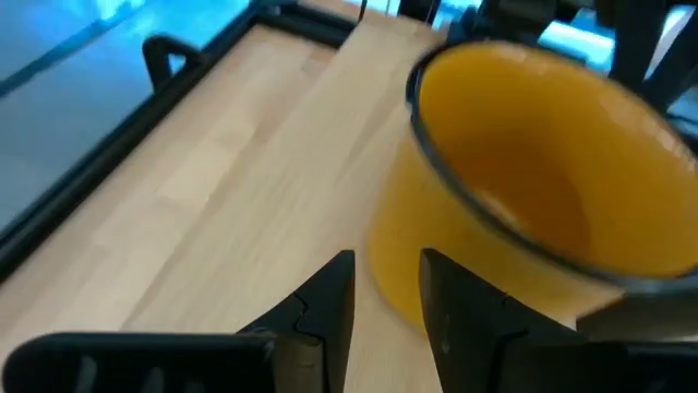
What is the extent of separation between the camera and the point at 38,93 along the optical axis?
163.2cm

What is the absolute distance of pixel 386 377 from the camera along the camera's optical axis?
15.3 cm

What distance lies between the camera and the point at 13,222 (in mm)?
293

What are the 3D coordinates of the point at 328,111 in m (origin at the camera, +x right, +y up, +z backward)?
(-0.017, 0.063, -0.251)

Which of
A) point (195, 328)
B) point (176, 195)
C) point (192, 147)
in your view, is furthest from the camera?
point (192, 147)

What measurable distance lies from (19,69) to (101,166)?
200.9 cm

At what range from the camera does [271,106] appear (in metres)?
0.465

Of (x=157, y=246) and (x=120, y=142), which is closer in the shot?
(x=157, y=246)

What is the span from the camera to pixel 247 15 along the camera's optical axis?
558mm

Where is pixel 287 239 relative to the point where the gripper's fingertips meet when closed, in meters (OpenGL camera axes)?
(-0.045, -0.002, -0.079)

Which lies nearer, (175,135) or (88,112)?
(175,135)

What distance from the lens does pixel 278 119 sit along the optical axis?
1.485ft

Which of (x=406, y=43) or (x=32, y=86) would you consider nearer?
(x=406, y=43)

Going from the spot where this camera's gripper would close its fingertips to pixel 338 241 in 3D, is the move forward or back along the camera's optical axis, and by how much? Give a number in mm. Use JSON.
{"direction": "forward", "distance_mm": 84}

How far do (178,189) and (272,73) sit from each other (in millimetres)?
233

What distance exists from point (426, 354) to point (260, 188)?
0.124m

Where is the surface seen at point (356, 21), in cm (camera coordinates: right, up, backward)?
(0.7, 31.8, -62.4)

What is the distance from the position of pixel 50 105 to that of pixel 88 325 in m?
1.856

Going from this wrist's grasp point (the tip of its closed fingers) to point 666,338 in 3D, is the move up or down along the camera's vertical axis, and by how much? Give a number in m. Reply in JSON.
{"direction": "down", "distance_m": 0.088}

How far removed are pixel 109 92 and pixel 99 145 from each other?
5.639 ft

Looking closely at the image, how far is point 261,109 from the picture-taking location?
45.7cm

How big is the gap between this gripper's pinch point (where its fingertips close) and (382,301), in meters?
0.074

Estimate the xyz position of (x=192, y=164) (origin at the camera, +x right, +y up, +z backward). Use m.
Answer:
(-0.174, 0.039, -0.384)

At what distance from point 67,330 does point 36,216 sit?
4.17 inches

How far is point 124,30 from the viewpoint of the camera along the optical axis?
6.694ft

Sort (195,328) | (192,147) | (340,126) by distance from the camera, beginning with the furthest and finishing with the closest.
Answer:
(192,147) > (340,126) > (195,328)

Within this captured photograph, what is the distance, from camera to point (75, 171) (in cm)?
33.5
